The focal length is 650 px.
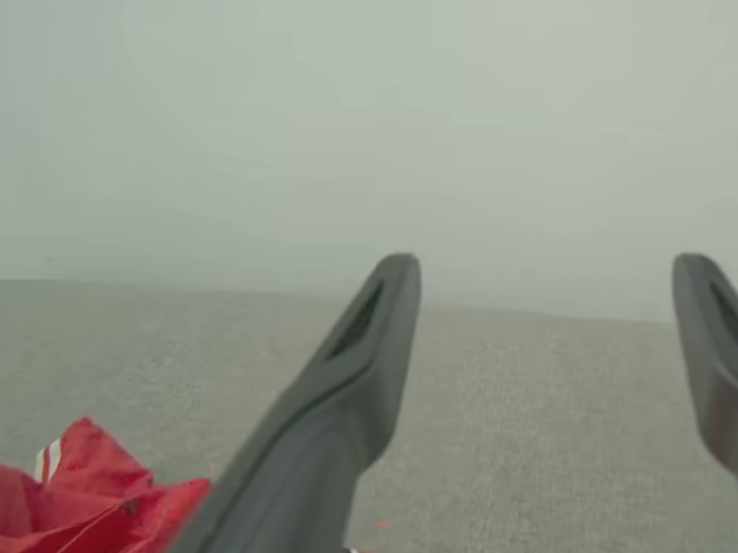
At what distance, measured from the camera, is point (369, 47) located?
64.8 cm

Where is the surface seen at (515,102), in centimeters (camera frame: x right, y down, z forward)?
(13.9, -17.0, 60.4)

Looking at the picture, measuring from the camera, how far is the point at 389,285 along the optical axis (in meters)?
0.10

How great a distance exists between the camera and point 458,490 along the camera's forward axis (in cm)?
32.4

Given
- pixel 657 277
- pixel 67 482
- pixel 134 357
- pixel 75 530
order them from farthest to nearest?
pixel 657 277 → pixel 134 357 → pixel 67 482 → pixel 75 530

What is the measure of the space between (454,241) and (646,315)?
222 mm

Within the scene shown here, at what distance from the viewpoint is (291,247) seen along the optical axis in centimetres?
78.9

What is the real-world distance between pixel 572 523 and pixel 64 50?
30.43 inches

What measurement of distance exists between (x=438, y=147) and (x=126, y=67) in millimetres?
371

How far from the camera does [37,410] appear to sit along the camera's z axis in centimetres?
46.7

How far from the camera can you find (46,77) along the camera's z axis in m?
0.84

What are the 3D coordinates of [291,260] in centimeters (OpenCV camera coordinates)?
(-8.6, -2.1, 79.6)

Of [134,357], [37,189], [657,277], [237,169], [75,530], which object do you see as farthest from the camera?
[37,189]

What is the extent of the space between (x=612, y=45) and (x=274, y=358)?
39.3 cm

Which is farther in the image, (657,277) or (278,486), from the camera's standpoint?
(657,277)

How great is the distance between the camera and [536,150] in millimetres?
613

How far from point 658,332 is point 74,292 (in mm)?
523

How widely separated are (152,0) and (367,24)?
9.68 inches

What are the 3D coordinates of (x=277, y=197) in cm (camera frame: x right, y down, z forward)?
(-10.0, -9.1, 76.8)

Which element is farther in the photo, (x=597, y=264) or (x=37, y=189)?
(x=37, y=189)

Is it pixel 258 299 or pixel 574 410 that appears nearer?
pixel 574 410

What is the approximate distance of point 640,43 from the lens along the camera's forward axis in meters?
0.53

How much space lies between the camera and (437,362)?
43.8cm
